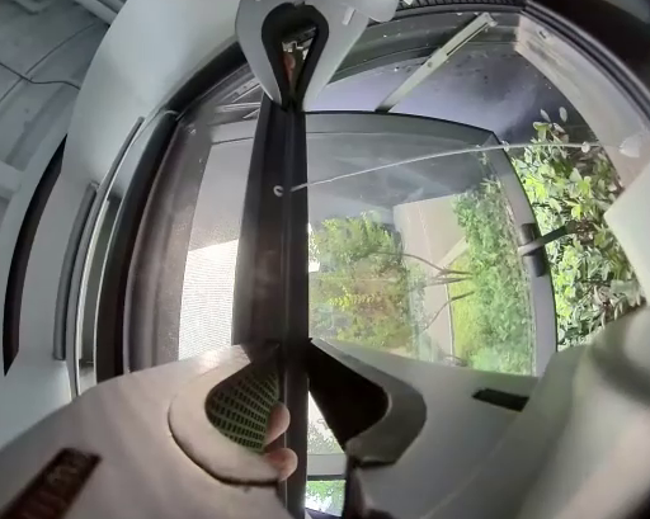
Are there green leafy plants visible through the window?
Yes, there are green leafy plants outside the window.

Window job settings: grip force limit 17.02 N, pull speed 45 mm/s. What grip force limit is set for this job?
17.02 N

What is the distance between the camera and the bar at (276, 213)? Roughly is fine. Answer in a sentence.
Judging by eye, the bar at (276, 213) is 12 centimeters from the camera.

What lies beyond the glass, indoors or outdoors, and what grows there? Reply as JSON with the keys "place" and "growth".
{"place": "outdoors", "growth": "green leafy plants"}

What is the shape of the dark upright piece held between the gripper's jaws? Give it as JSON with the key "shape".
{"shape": "long, straight and narrow"}

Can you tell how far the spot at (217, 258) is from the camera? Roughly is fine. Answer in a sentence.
Seen from the camera, the spot at (217, 258) lies at a depth of 31 centimeters.

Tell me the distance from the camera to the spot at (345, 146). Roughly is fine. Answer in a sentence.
Relative to the camera, the spot at (345, 146) sits at a depth of 40 centimeters.

